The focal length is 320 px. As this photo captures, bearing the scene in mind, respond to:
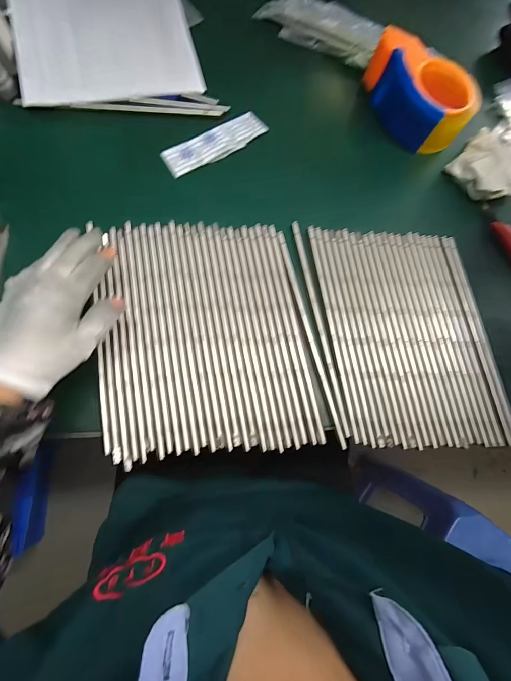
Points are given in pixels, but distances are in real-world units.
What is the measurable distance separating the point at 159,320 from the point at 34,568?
0.974 m

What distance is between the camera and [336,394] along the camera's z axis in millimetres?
329

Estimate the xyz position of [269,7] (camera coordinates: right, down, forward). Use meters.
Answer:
(0.019, -0.460, 0.441)

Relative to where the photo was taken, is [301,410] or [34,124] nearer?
[301,410]

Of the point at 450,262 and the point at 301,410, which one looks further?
the point at 450,262

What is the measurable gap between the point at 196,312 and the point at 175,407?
3.94 inches

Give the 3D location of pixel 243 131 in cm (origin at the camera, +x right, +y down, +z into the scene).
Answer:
(-1.5, -26.2, 40.0)

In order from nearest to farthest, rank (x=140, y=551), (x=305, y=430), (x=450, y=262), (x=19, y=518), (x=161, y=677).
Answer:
1. (x=161, y=677)
2. (x=140, y=551)
3. (x=305, y=430)
4. (x=450, y=262)
5. (x=19, y=518)

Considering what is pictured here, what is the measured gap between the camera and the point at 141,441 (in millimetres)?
301

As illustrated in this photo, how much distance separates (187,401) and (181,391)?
0.012 meters

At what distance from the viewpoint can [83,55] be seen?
39.8 centimetres

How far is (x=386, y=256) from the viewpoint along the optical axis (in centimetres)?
37.4

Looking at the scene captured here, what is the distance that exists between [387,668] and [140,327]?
30.4cm

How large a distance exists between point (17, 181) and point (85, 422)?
0.320 m

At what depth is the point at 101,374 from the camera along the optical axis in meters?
0.312

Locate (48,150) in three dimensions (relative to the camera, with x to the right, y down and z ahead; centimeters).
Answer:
(-26.3, -24.1, 40.5)

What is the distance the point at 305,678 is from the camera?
6.15 inches

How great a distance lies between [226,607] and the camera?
174 millimetres

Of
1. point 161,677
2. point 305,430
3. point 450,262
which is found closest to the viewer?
point 161,677

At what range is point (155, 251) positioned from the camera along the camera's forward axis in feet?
1.153

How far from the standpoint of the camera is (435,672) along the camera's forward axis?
0.452ft

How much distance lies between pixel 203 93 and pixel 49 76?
0.181 m

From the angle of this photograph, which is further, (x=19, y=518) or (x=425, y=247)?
(x=19, y=518)
